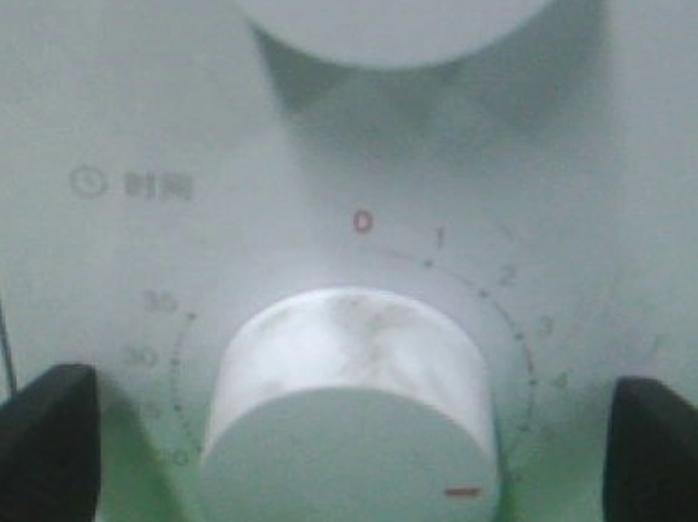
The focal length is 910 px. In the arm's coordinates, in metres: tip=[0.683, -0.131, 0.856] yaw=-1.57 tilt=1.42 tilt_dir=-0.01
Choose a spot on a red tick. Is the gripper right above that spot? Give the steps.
Red tick: pixel (466, 491)
Where the gripper would land: (366, 432)
Gap right in the picture ≈ 0.012 m
Gap up in the picture ≈ -0.010 m
Picture right, in the arm's axes = (cos(yaw), sin(yaw)) = (cos(-1.57), sin(-1.57)) = (0.001, -1.000)
Picture up, in the arm's axes = (-sin(yaw), cos(yaw)) = (1.000, 0.001)
Move = gap right × picture right + gap up × picture up = 0.012 × (0.001, -1.000) + (-0.010) × (1.000, 0.001) = (-0.010, -0.012) m
Target = tip + move = (0.683, -0.131) + (-0.010, -0.012) = (0.673, -0.143) m
Distance to move = √((-0.010)² + (-0.012)²) = 0.016 m
Lined up (within 0.02 m)? 0.016 < 0.02, so yes
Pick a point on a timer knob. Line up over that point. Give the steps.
Timer knob: pixel (350, 431)
Where the gripper would land: (366, 432)
Gap right in the picture ≈ -0.002 m
Gap up in the picture ≈ -0.010 m
Picture right, in the arm's axes = (cos(yaw), sin(yaw)) = (cos(-1.57), sin(-1.57)) = (0.001, -1.000)
Picture up, in the arm's axes = (-sin(yaw), cos(yaw)) = (1.000, 0.001)
Move = gap right × picture right + gap up × picture up = -0.002 × (0.001, -1.000) + (-0.010) × (1.000, 0.001) = (-0.010, 0.002) m
Target = tip + move = (0.683, -0.131) + (-0.010, 0.002) = (0.673, -0.129) m
Distance to move = √((-0.010)² + 0.002²) = 0.010 m
Lined up before the move (within 0.02 m)? 0.010 < 0.02, so yes
